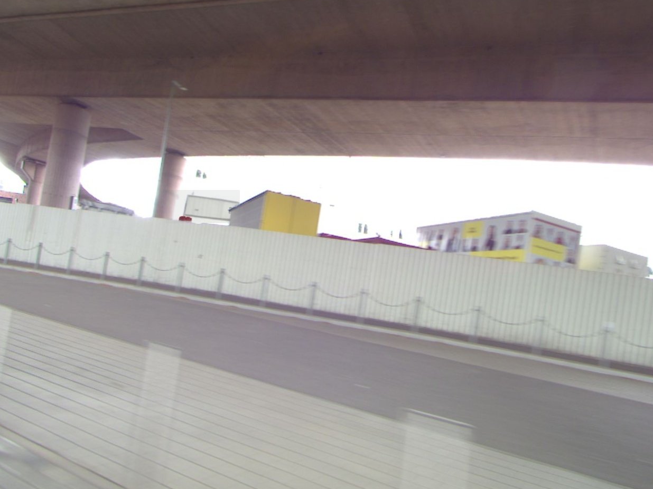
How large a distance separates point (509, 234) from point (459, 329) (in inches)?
161

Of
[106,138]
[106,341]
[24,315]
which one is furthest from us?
[106,138]

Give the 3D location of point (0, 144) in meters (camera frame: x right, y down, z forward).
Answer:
(-41.89, -12.26, 70.23)

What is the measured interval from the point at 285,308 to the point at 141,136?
27.2 metres

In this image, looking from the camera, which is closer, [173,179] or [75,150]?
[75,150]

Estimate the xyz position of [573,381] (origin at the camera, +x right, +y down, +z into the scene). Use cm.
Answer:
(482, 258, 981)

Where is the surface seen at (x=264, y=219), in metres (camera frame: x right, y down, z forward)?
(-2.58, -1.00, 22.19)

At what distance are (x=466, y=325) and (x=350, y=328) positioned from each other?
4992 mm

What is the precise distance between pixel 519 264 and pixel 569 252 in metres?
3.21

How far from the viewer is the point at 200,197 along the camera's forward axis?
7571cm

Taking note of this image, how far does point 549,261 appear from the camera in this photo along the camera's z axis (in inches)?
704

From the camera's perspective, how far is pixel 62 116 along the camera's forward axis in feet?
110

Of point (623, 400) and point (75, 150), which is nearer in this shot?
point (623, 400)

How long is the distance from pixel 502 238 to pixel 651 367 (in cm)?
628

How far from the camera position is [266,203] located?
22.2 meters

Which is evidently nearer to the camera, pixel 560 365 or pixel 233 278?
pixel 560 365

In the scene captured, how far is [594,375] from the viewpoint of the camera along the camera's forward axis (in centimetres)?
1087

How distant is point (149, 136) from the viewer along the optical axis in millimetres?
39176

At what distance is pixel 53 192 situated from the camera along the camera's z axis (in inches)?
1308

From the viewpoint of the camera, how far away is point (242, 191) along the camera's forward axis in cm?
7508

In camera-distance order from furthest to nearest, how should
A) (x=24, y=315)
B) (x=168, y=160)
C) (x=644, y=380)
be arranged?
(x=168, y=160) → (x=644, y=380) → (x=24, y=315)

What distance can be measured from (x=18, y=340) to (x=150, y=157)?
41.5m

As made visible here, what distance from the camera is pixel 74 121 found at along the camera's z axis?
111ft
